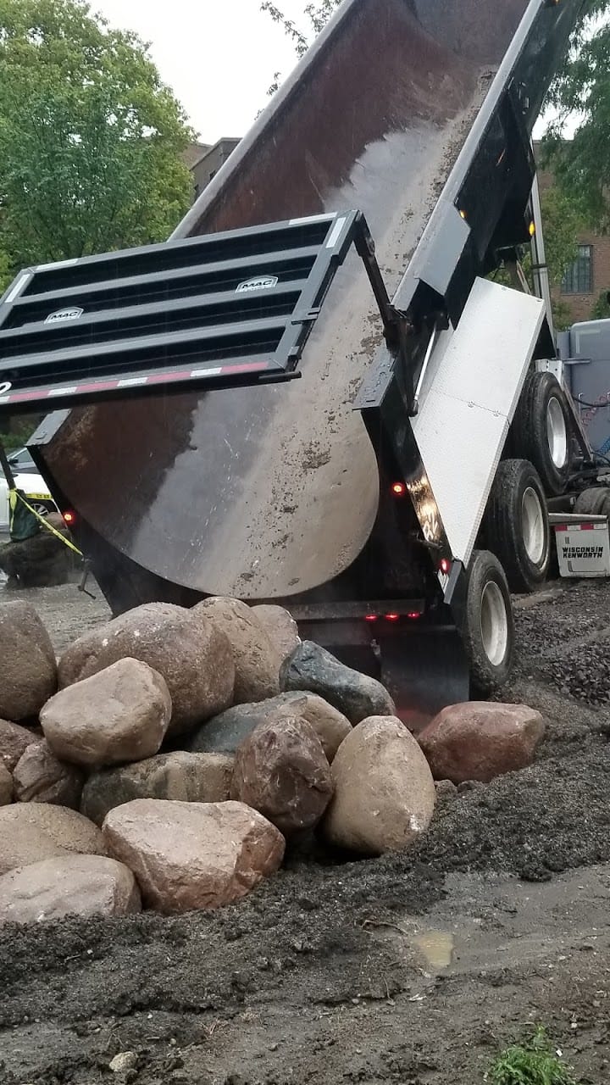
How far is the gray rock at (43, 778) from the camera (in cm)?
370.1
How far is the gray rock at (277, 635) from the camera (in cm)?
477.0
